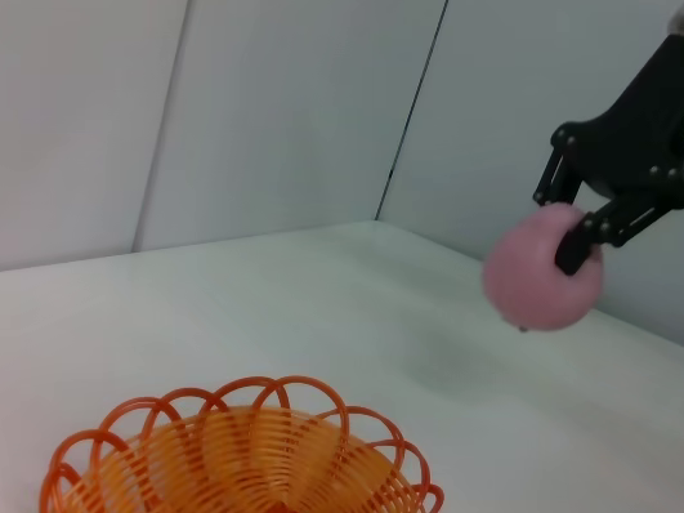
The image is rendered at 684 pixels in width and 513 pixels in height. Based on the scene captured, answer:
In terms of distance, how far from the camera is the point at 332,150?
0.797 meters

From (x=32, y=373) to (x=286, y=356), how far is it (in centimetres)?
15.9

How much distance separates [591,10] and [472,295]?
32.8 centimetres

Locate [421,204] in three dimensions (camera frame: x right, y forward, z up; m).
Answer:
(0.095, 0.929, 0.062)

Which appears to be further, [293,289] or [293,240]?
[293,240]

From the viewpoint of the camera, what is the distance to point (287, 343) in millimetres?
526

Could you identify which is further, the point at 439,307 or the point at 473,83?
the point at 473,83

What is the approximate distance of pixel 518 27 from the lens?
0.855 metres

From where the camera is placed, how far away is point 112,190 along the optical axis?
1.843ft

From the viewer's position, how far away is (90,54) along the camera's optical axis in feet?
1.644

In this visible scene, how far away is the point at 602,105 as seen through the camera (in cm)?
82.6

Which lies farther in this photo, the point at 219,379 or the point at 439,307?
the point at 439,307

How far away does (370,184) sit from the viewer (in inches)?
35.30

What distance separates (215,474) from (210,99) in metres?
0.353

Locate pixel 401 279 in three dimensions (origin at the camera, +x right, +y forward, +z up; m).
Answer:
(0.056, 0.740, -0.021)

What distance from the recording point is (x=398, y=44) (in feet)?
2.717

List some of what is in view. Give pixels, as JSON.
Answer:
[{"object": "pink peach", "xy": [533, 276]}, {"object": "orange wire basket", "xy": [241, 486]}]

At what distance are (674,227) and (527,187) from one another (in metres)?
0.155
